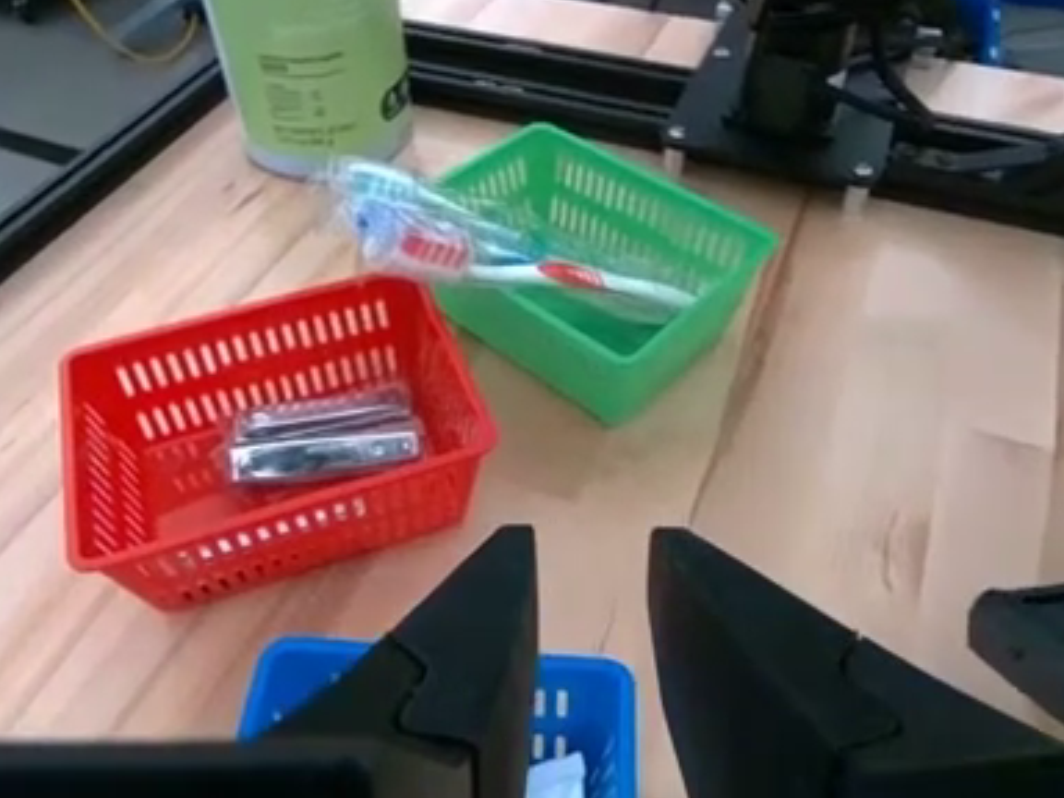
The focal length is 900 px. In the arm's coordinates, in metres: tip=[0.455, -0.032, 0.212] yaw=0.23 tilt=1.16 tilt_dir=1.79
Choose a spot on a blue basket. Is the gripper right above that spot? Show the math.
Blue basket: at (583, 705)
Spot straight below the gripper: below the picture
Gap right in the picture ≈ 0.013 m
Gap up in the picture ≈ 0.072 m
Picture right, in the arm's axes = (cos(yaw), sin(yaw)) = (cos(0.23), sin(0.23)) = (0.974, 0.228)
Picture up, in the arm's axes = (-sin(yaw), cos(yaw)) = (-0.228, 0.974)
Move = gap right × picture right + gap up × picture up = 0.013 × (0.974, 0.228) + 0.072 × (-0.228, 0.974) = (-0.004, 0.073) m
Target = tip + move = (0.455, -0.032) + (-0.004, 0.073) = (0.451, 0.041) m
Distance to move = √((-0.004)² + 0.073²) = 0.073 m
Lined up (within 0.02 m)? 0.073 ≥ 0.02, so no
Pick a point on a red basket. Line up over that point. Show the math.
Red basket: at (189, 536)
Spot straight below the gripper: below the picture
Gap right in the picture ≈ -0.118 m
Gap up in the picture ≈ 0.127 m
Picture right, in the arm's axes = (cos(yaw), sin(yaw)) = (cos(0.23), sin(0.23)) = (0.974, 0.228)
Picture up, in the arm's axes = (-sin(yaw), cos(yaw)) = (-0.228, 0.974)
Move = gap right × picture right + gap up × picture up = -0.118 × (0.974, 0.228) + 0.127 × (-0.228, 0.974) = (-0.144, 0.097) m
Target = tip + move = (0.455, -0.032) + (-0.144, 0.097) = (0.311, 0.065) m
Distance to move = √((-0.144)² + 0.097²) = 0.174 m
Lined up already (within 0.02 m)? 0.174 ≥ 0.02, so no
